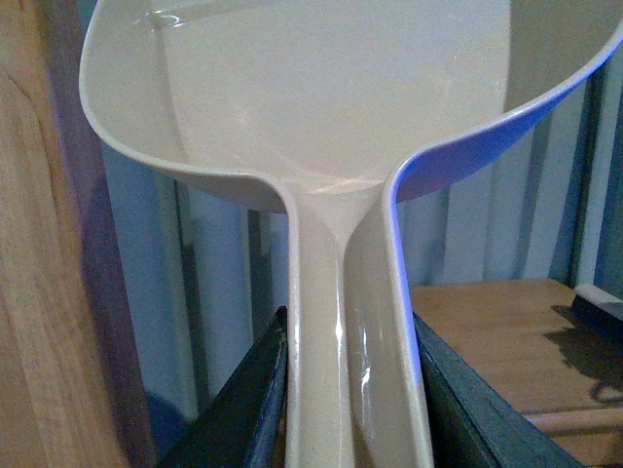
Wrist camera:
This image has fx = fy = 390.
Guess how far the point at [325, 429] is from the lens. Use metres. I'd estimate 0.081m.
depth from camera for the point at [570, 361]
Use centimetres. Roughly 54.7cm from the viewpoint.
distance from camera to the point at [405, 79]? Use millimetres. Its depth is about 184mm.
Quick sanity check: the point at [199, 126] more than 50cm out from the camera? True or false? false
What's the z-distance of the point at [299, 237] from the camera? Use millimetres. About 93mm from the camera.
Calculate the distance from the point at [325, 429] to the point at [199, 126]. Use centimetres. Around 16.7cm.
